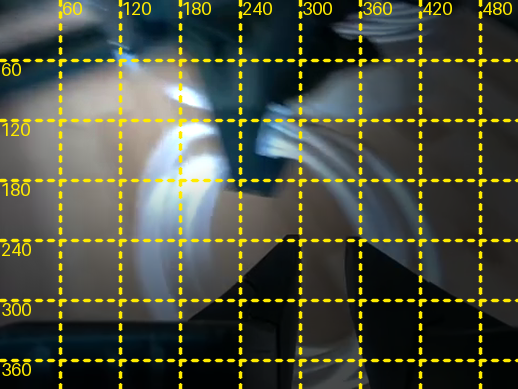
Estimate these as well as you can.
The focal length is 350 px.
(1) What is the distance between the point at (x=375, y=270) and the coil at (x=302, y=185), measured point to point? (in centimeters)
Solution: 22.4 cm.
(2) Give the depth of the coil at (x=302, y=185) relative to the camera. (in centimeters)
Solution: 30.0 cm.
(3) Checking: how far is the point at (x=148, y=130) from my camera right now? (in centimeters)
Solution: 35.8 cm.
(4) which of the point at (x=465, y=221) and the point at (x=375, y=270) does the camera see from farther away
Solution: The point at (x=465, y=221).
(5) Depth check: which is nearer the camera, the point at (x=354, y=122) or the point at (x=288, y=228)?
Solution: The point at (x=288, y=228).
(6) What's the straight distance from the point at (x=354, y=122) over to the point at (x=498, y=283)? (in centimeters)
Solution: 18.7 cm.
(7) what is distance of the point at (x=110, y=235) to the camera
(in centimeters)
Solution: 29.1 cm.
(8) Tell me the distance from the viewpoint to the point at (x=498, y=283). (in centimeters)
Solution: 23.3 cm.
